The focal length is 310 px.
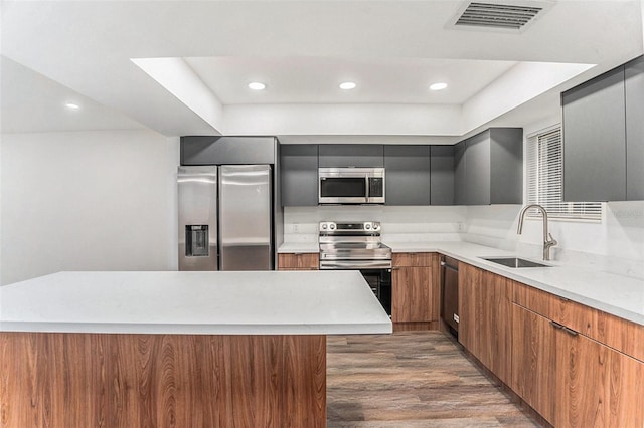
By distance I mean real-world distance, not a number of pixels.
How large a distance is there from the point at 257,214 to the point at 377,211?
157 cm

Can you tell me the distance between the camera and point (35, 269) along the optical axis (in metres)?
4.40

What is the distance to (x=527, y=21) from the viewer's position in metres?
1.33

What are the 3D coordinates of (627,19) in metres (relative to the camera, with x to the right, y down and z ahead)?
(1.27, -0.81, 1.31)

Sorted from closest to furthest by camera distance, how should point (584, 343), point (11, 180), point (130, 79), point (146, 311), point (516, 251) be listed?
point (146, 311) → point (584, 343) → point (130, 79) → point (516, 251) → point (11, 180)

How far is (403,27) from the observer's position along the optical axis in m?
1.36

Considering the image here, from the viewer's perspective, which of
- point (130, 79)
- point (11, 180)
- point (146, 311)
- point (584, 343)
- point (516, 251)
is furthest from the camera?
point (11, 180)

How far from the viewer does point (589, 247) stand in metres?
2.27

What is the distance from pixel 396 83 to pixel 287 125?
45.6 inches

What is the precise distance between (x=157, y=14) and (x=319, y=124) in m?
2.11

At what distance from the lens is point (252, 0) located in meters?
1.19

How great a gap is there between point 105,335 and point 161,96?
61.4 inches

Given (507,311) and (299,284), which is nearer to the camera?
(299,284)

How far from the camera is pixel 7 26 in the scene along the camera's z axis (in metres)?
1.32

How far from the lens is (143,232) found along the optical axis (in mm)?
4254

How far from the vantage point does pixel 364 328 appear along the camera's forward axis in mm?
1130

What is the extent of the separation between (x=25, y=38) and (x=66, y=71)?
344 millimetres

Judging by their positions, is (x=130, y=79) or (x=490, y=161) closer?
(x=130, y=79)

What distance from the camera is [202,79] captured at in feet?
8.57

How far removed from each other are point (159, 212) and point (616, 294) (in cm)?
457

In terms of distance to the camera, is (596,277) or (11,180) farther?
(11,180)

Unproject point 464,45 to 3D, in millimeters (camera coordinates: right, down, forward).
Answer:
(690, -817, 1522)

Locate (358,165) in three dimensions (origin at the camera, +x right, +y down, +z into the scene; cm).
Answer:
(42, -56, 362)
